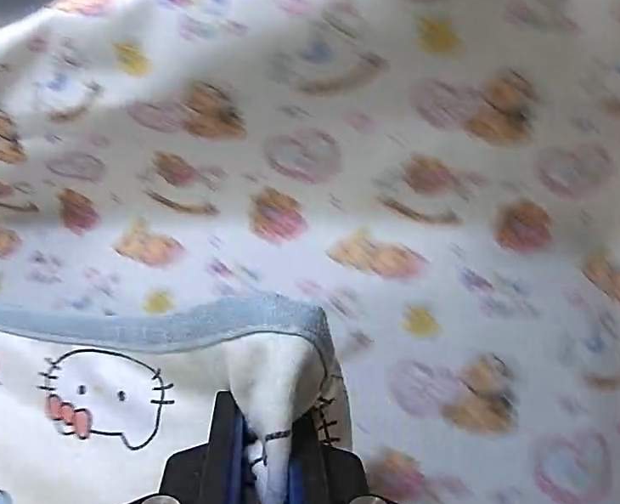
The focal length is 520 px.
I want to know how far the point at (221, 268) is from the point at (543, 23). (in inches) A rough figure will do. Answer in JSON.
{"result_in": 8}
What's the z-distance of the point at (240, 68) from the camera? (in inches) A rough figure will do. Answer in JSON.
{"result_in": 8}
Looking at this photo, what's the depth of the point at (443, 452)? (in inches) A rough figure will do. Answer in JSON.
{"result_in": 7}
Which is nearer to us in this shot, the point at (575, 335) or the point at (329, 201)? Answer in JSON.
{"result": "point at (575, 335)"}
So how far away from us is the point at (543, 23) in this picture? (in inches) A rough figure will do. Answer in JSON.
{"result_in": 7}
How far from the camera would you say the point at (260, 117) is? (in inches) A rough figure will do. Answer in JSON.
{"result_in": 9}
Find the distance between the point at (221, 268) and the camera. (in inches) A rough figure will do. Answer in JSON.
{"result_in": 11}
